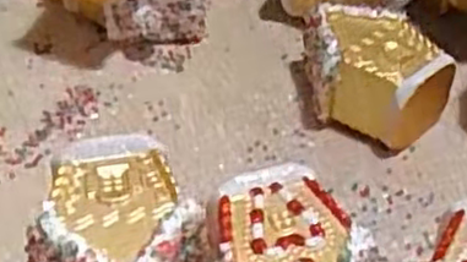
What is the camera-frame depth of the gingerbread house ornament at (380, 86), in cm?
43.5
